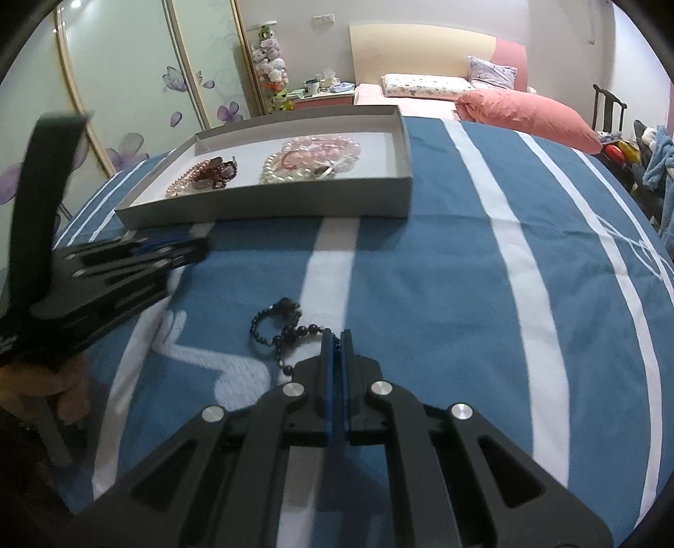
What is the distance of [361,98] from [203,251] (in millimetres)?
1714

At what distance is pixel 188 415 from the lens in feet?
0.364

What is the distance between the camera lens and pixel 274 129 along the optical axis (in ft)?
1.062

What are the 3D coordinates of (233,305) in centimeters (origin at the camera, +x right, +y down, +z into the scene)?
(-6.5, 1.9, 15.4)

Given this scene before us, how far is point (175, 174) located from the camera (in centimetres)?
31.7

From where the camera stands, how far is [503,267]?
0.144m

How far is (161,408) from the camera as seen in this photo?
0.113 m

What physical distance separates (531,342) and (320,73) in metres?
2.321

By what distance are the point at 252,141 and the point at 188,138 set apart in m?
1.307

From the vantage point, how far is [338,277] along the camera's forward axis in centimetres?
15.8

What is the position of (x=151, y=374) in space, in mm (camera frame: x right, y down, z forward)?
(-120, 64, 127)

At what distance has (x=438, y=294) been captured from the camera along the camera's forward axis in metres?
0.140

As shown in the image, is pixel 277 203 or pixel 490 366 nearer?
pixel 490 366

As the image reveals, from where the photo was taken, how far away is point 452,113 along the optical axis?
44.67 inches

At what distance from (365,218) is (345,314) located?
0.081 m

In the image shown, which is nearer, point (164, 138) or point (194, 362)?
point (194, 362)

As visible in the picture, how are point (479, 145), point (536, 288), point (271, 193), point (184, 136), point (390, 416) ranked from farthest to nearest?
point (184, 136) → point (479, 145) → point (271, 193) → point (536, 288) → point (390, 416)

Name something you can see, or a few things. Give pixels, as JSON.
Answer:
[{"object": "black bead bracelet", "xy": [277, 326]}]
